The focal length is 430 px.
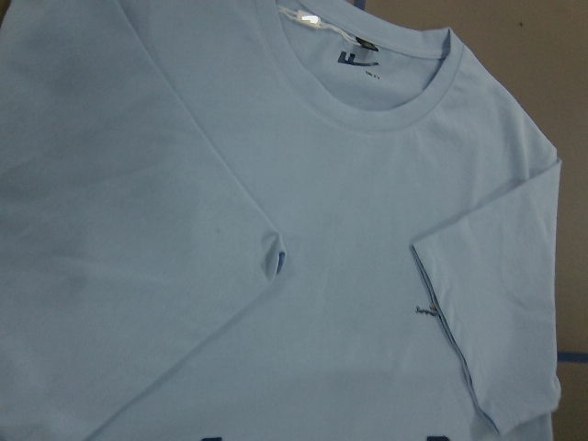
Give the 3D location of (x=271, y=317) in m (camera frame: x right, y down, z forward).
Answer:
(-0.017, 0.068, 0.309)

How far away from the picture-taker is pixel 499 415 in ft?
1.416

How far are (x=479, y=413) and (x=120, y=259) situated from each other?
14.46 inches

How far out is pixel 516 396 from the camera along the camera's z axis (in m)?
0.449

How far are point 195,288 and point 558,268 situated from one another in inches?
17.00

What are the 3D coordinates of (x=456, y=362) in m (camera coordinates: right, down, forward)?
(0.154, 0.133, 0.406)

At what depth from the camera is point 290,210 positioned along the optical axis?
32.0 centimetres

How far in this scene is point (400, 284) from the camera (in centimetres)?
37.3

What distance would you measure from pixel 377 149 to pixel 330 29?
104 mm

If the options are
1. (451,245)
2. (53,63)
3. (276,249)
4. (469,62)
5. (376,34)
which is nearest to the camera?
(53,63)

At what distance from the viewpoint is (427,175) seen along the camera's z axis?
0.394 m

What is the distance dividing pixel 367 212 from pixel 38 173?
0.238 m

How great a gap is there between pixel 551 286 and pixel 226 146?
0.414 meters

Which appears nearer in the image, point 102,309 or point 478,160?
point 102,309

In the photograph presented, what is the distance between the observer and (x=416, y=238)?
0.383 meters

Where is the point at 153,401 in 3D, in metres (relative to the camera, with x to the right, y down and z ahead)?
(-0.088, 0.112, 0.266)

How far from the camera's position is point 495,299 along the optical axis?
437 mm

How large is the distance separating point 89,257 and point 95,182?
0.147 feet

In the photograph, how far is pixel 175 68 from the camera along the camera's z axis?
0.280m

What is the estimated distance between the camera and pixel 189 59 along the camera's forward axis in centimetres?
28.5

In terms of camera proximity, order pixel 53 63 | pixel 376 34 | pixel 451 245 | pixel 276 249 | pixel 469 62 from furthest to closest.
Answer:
pixel 469 62
pixel 451 245
pixel 376 34
pixel 276 249
pixel 53 63

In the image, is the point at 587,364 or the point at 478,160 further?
the point at 587,364

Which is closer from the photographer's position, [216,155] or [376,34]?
[216,155]
